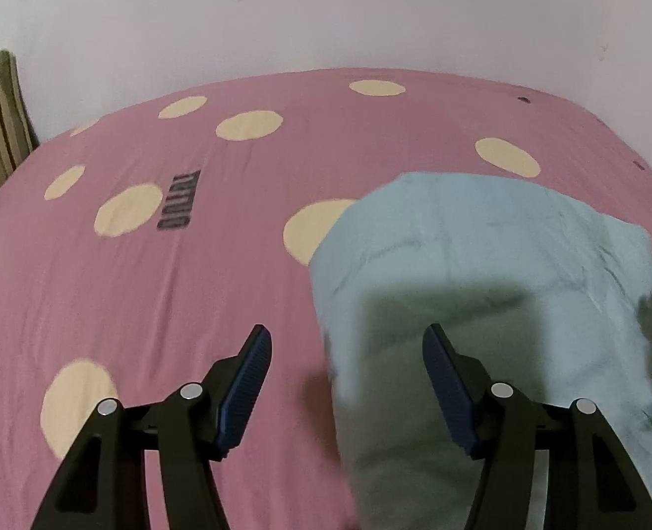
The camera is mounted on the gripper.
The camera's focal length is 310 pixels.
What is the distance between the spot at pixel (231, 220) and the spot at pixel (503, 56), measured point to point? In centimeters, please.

80.6 cm.

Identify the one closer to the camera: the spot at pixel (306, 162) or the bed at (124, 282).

The bed at (124, 282).

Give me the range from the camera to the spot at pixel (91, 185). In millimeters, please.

373 mm.

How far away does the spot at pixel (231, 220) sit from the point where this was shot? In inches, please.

11.9 in.

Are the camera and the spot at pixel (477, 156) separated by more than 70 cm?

No.

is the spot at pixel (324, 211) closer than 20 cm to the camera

No.

